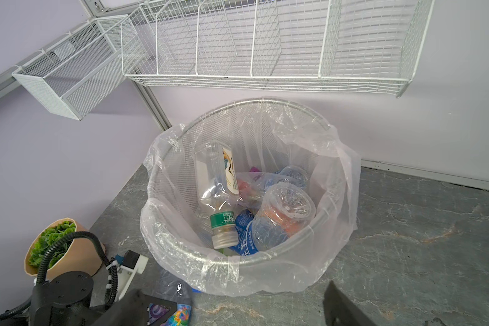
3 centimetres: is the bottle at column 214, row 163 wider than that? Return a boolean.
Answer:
true
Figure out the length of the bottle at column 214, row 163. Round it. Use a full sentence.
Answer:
Taking its longest dimension, the bottle at column 214, row 163 measures about 17 centimetres.
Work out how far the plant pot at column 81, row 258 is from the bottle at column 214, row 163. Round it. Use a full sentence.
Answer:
The direct distance between the plant pot at column 81, row 258 and the bottle at column 214, row 163 works out to 44 centimetres.
